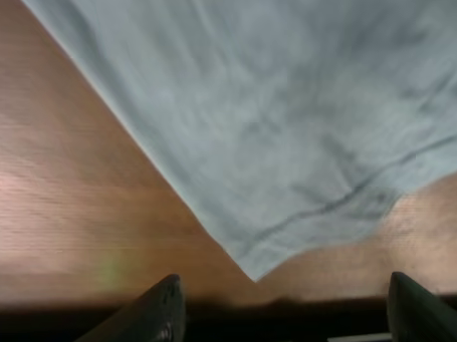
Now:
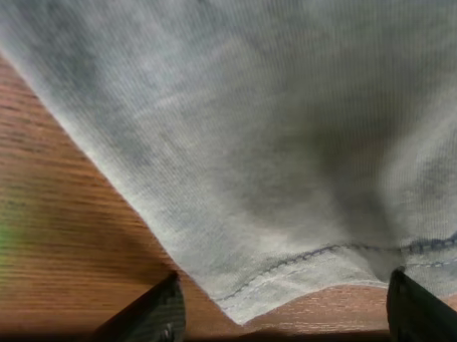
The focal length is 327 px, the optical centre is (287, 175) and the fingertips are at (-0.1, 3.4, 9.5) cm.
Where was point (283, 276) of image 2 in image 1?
[271, 242]
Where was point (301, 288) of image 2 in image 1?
[285, 250]
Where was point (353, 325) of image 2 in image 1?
[345, 290]
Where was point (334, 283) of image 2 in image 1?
[303, 245]
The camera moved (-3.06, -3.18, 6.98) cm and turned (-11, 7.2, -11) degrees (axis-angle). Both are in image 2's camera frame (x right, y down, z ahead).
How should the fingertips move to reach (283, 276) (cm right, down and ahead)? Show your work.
In image 1: (271, 242)
Lens distortion: small
Without the rotation = (271, 242) rotated by (11, -7.2, 11) degrees = (224, 171)
Shift in y = 171 - 276 = -105 px
Pixels from centre = 171 - 175 = -4 px
Depth = (focal length * move down - pixels from centre * move ahead) / shift = (327 * (-3.18) - (-4) * 6.98) / (-105) = (-1039.86 - (-27.92)) / (-105) = -1011.94 / (-105) = 9.6 cm
Right of the camera = (x - centre x) * depth / focal length = (283 - 287) * 9.6 / 327 = -0.1 cm
Down from the camera = (y - centre y) * depth / focal length = (276 - 175) * 9.6 / 327 = 3.0 cm
Offset = (right, down, depth) - fingertips = (-0.1, 3.0, 9.6) - (-0.1, 3.4, 9.5) = (0.0, -0.4, 0.1) cm
Between the fingers? yes
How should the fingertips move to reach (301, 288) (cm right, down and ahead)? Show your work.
In image 1: (285, 250)
Lens distortion: small
Without the rotation = (285, 250) rotated by (11, -7.2, 11) degrees = (236, 181)
Shift in y = 181 - 288 = -107 px
Pixels from centre = 181 - 175 = 6 px
Depth = (focal length * move down - pixels from centre * move ahead) / shift = (327 * (-3.18) - 6 * 6.98) / (-107) = (-1039.86 - 41.88) / (-107) = -1081.74 / (-107) = 10.1 cm
Right of the camera = (x - centre x) * depth / focal length = (301 - 287) * 10.1 / 327 = 0.4 cm
Down from the camera = (y - centre y) * depth / focal length = (288 - 175) * 10.1 / 327 = 3.5 cm
Offset = (right, down, depth) - fingertips = (0.4, 3.5, 10.1) - (-0.1, 3.4, 9.5) = (0.5, 0.1, 0.6) cm
Between the fingers? yes
